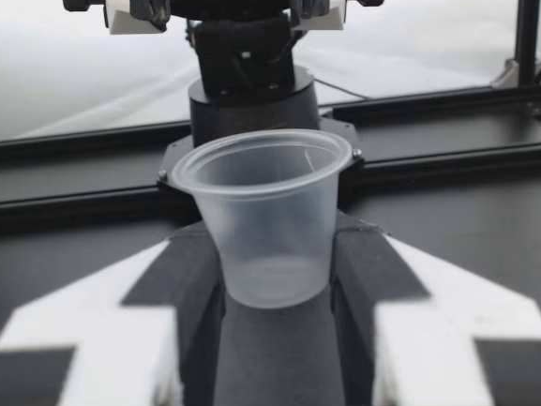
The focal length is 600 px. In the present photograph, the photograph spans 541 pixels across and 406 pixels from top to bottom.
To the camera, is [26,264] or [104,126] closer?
[26,264]

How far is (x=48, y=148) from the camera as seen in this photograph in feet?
2.379

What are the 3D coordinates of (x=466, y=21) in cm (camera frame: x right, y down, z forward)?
(25.9, -24.1, 78.4)

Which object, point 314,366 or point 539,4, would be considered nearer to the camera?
point 314,366

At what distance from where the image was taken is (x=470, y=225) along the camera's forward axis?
47.0 centimetres

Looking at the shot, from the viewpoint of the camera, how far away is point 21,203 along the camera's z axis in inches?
22.76

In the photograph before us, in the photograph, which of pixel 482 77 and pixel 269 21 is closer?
pixel 269 21

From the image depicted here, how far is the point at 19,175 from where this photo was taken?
26.65 inches

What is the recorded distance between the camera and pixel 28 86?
2.728 ft

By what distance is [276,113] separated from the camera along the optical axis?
0.515 metres

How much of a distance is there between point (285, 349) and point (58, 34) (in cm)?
61.6

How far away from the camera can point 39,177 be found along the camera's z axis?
66.5cm

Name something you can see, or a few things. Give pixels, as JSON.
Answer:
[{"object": "cup", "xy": [266, 216]}]

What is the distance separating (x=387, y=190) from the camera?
53.3 cm

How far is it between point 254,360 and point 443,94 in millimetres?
440

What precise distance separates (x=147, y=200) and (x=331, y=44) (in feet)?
1.426

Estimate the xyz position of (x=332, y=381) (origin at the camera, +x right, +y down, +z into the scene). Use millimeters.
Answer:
(37, 108, 361)

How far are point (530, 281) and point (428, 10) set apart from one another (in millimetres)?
501
